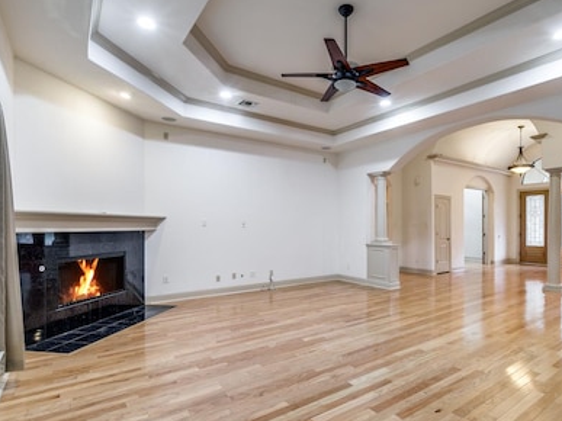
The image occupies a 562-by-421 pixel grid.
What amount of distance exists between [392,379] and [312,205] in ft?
16.8

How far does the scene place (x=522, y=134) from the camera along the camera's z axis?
28.3 ft

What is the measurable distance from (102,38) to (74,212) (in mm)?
1925

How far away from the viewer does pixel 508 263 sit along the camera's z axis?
10.1 meters

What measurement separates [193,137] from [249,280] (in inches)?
110

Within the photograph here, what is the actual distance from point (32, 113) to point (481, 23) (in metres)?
4.95

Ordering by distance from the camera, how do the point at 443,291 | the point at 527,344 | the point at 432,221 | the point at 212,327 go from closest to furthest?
the point at 527,344 < the point at 212,327 < the point at 443,291 < the point at 432,221

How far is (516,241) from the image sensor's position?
1019cm

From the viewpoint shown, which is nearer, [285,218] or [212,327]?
[212,327]

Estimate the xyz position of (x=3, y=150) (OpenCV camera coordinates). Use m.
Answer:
(-2.12, -0.45, 3.02)

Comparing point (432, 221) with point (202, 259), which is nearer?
point (202, 259)

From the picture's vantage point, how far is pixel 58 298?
443cm

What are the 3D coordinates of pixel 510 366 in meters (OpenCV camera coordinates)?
(2.04, 1.38, 2.72)

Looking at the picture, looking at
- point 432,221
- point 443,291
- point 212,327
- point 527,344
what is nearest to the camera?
point 527,344

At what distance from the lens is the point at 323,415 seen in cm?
219

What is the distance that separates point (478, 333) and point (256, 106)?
15.1 feet

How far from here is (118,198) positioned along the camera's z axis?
5286 millimetres

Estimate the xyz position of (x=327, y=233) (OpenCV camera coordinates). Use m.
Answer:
(1.12, 0.53, 7.66)

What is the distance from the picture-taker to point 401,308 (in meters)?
4.92

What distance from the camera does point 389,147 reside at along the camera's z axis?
6.55m

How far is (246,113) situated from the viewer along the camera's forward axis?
20.2ft

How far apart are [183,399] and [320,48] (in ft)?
13.2

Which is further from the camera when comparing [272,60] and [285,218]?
[285,218]
